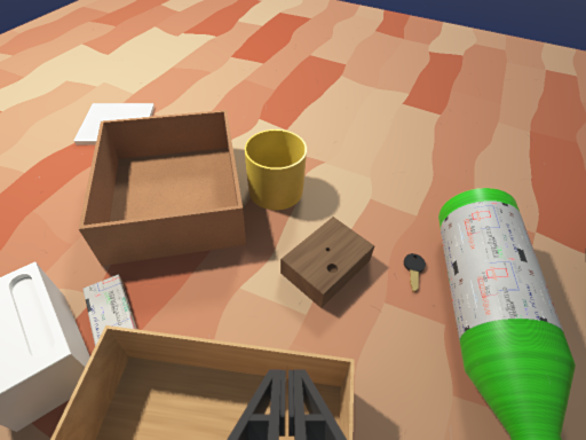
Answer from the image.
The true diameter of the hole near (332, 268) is 9 millimetres.
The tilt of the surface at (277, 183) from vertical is 1 degree.
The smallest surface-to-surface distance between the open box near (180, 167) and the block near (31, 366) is 35 millimetres.
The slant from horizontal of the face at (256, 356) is 90 degrees.
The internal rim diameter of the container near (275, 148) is 55 millimetres.
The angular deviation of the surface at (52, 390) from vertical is 0 degrees.
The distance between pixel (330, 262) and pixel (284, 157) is 137 millimetres.
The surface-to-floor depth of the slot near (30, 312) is 4 millimetres.
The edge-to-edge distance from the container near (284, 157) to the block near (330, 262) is 47 millimetres.
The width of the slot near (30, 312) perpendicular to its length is 14 millimetres.
